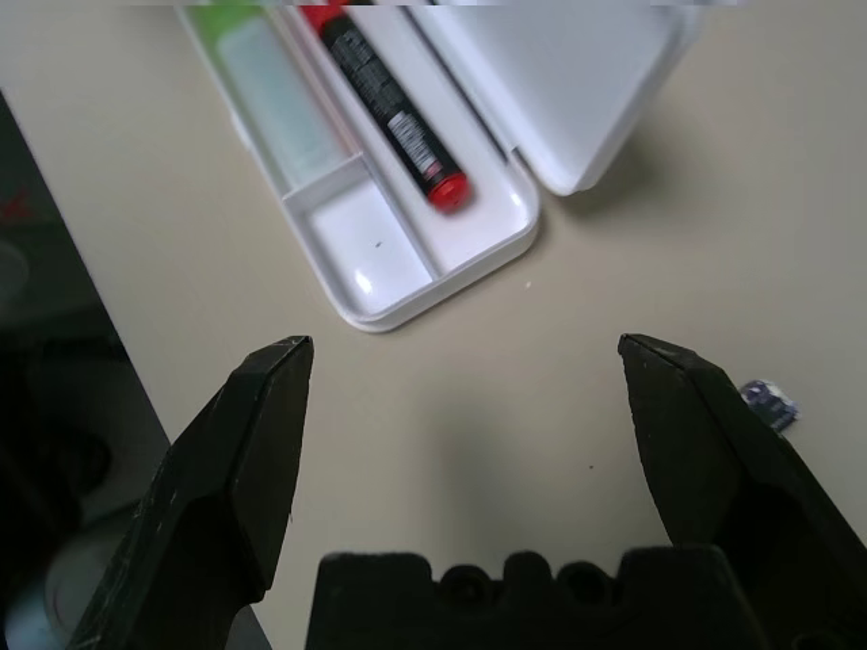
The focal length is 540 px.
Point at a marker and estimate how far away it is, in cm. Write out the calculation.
Pixel: (413, 141)
Edges: (370, 115), (403, 91)
Apparent size = sqrt((403 - 370)**2 + (115 - 91)**2) = 41 px
Real size ~ 1.6 cm
Distance from the camera = focal length * real size / apparent size = 540 * 1.6 / 41 = 21.1 cm
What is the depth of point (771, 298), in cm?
18.9
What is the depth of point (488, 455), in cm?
19.2
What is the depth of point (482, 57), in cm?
20.4
